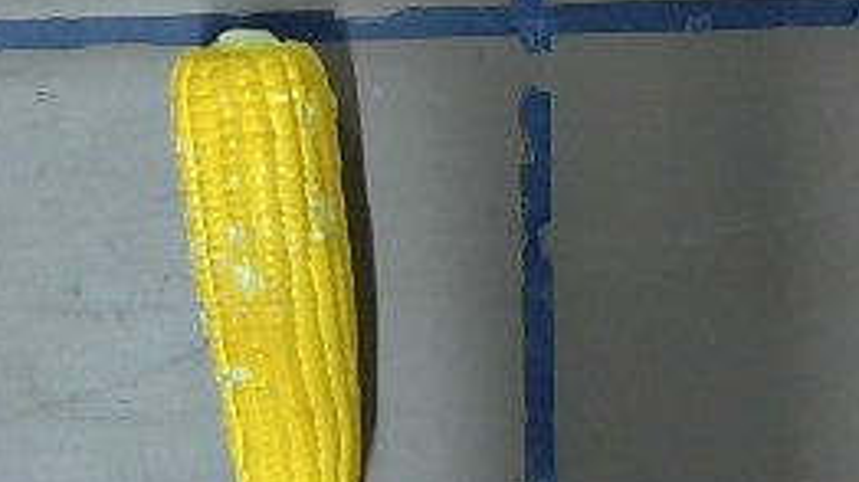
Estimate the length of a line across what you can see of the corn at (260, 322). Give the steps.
True size ≈ 4.5 cm
Edge pixels: (208, 327), (355, 313)
Size in pixels = √((355 − 208)² + (327 − 313)²) = 148 px
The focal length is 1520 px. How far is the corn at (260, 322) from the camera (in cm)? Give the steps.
Depth = focal length × true size / size in pixels = 1520 × 4.5 / 148 = 46.2 cm
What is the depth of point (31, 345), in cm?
51.0
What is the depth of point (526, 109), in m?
0.493
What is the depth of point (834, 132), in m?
0.488
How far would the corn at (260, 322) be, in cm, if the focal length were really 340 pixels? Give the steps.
Depth = focal length × true size / size in pixels = 340 × 4.5 / 148 = 10.3 cm
